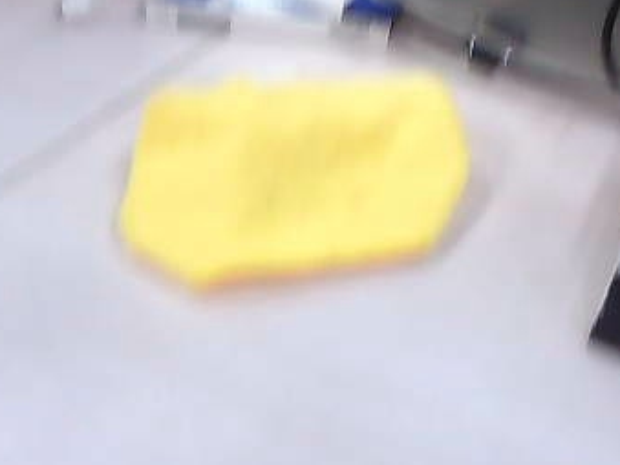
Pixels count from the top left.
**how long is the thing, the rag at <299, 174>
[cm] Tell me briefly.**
In real life, the rag at <299, 174> is about 20.5 cm long.

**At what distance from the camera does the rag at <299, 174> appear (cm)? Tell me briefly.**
The range from the camera to the rag at <299, 174> is 46.1 cm.

